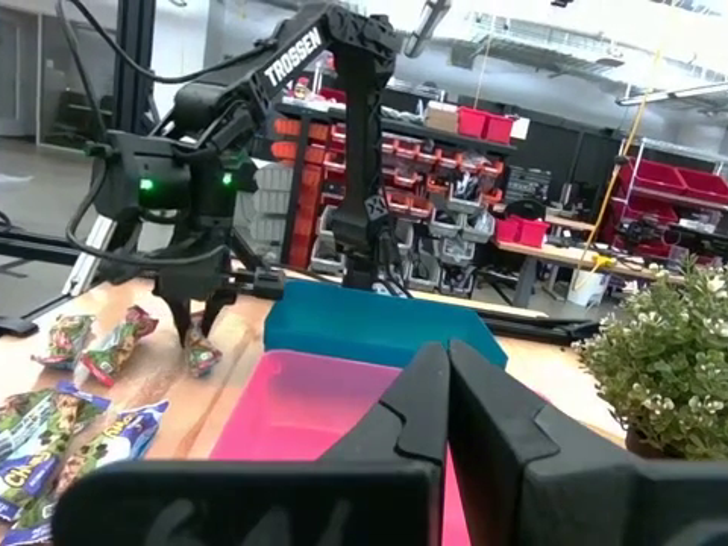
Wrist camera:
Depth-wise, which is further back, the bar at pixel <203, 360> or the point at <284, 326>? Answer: The point at <284, 326> is the more distant one.
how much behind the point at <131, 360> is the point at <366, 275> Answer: Roughly 25.4 centimetres farther from the camera.
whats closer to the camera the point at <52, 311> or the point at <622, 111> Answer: The point at <52, 311>, I think.
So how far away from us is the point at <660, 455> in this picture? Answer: Close to 32.7 centimetres.
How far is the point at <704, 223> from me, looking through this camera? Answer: It's about 340.5 centimetres away.
